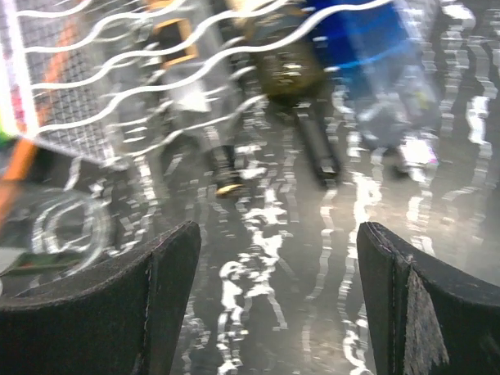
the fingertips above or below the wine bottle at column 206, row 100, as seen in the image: Below.
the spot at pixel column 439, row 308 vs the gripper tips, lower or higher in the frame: Lower.
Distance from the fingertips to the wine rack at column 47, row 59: 35.3 cm.
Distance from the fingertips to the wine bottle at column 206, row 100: 24.2 cm.
